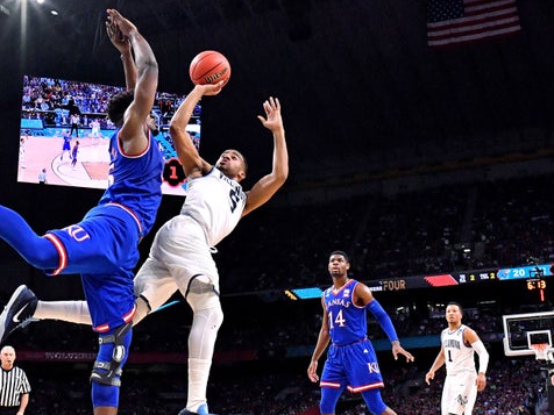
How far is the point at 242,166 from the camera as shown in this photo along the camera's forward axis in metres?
5.26

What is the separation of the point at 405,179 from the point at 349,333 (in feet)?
85.0

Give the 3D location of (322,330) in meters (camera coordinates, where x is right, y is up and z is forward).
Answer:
(0.51, -1.36, 8.36)

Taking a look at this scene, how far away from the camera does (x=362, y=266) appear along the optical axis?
29586 millimetres

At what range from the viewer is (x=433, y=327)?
1120 inches

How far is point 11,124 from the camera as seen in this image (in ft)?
93.3

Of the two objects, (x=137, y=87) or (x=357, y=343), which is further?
(x=357, y=343)

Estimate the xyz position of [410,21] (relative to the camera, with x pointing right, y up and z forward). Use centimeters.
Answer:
(435, 610, 2511)

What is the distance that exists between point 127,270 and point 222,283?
27698mm

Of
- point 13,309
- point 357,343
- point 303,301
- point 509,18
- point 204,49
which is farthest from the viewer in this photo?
point 303,301

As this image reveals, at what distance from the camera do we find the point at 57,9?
22534mm

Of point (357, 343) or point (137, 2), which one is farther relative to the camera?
point (137, 2)

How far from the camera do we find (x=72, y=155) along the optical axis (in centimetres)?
2395

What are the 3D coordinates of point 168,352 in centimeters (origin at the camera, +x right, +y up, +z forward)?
(-459, -613, 3150)

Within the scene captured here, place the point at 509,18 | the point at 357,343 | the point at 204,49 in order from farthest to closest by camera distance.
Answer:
1. the point at 204,49
2. the point at 509,18
3. the point at 357,343

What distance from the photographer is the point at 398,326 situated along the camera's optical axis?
96.2 ft

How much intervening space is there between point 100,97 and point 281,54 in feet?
21.1

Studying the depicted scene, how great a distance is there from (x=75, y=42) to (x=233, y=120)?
718cm

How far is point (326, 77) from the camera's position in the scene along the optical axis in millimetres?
27377

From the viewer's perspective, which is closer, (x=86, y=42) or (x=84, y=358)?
(x=86, y=42)

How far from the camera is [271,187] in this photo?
17.4ft

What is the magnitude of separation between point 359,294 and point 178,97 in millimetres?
18903

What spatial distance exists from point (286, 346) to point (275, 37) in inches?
482
